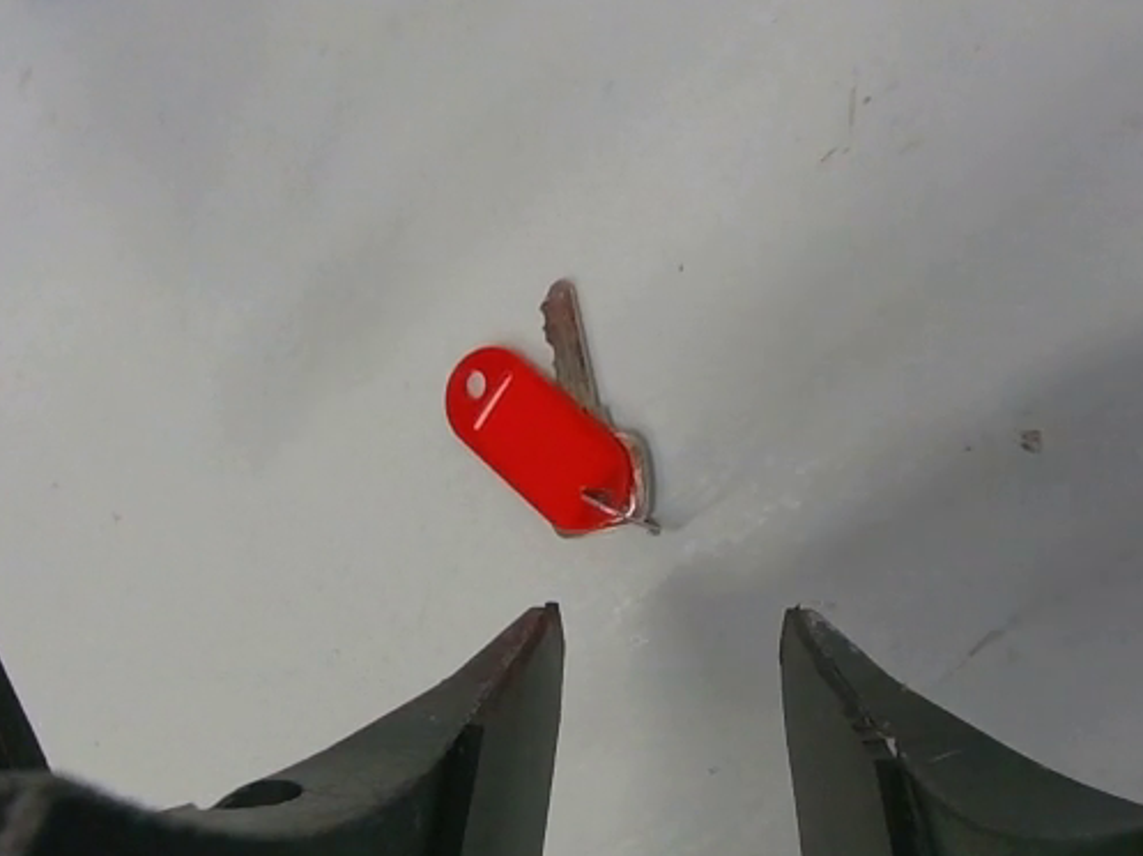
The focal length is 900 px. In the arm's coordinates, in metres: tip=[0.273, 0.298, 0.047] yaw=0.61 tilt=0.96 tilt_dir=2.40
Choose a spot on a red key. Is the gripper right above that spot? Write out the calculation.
Red key: pixel (511, 415)
Going straight down, the gripper lands at: (719, 616)
Error right in the image ≈ -0.042 m
Error up in the image ≈ 0.041 m
Image right, in the arm's axes = (cos(yaw), sin(yaw)) = (cos(0.61), sin(0.61)) = (0.820, 0.573)
Image up, in the arm's axes = (-sin(yaw), cos(yaw)) = (-0.573, 0.820)
Move = error right × image right + error up × image up = -0.042 × (0.820, 0.573) + 0.041 × (-0.573, 0.820) = (-0.058, 0.010) m
New position = tip + move = (0.273, 0.298) + (-0.058, 0.010) = (0.215, 0.308) m
Length of the move = √((-0.058)² + 0.010²) = 0.059 m
Lined up (within 0.02 m)? 0.059 ≥ 0.02, so no
